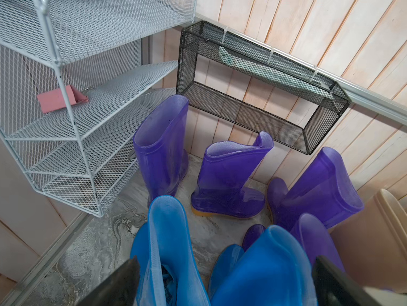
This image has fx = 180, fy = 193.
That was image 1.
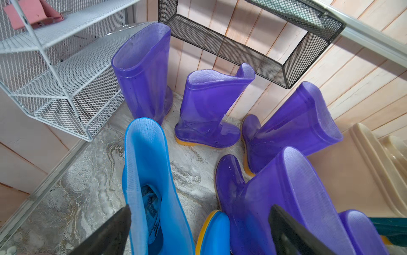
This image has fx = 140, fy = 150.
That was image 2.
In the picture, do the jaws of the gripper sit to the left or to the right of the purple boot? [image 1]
left
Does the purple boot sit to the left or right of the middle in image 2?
right
